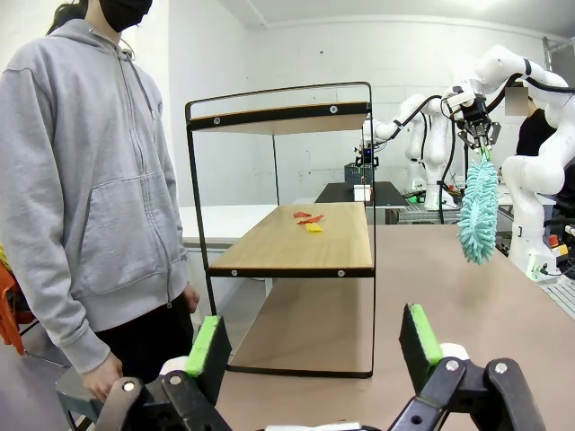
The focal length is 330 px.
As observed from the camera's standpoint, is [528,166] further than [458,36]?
No

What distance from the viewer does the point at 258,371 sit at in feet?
1.36

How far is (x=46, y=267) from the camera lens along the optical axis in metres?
0.35

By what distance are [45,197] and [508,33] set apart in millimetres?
4699

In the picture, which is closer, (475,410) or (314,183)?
(475,410)

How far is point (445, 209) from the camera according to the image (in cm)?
188.5

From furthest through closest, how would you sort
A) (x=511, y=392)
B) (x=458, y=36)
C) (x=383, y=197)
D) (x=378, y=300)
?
(x=458, y=36), (x=383, y=197), (x=378, y=300), (x=511, y=392)

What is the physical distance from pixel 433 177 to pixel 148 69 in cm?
193.4

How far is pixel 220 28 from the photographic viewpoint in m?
2.68

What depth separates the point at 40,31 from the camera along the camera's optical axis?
3.387ft

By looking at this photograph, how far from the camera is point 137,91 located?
55.7 centimetres

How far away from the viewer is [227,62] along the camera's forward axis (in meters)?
2.90

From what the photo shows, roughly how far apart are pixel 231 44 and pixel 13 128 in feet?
10.35

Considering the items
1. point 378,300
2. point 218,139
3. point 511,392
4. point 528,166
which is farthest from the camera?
point 218,139

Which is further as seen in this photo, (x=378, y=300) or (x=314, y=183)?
(x=314, y=183)

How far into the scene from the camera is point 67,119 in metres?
0.39

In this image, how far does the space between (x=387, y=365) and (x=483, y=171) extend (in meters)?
0.48

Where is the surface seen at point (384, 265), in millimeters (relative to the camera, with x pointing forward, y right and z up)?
(752, 233, -107)

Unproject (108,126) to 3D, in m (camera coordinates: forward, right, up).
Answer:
(0.467, -0.295, 0.156)

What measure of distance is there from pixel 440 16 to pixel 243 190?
3.14 meters

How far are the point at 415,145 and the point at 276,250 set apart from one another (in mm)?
2483

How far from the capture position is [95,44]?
44.8cm

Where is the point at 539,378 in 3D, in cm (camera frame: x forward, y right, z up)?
(30.2, 33.6, -21.0)
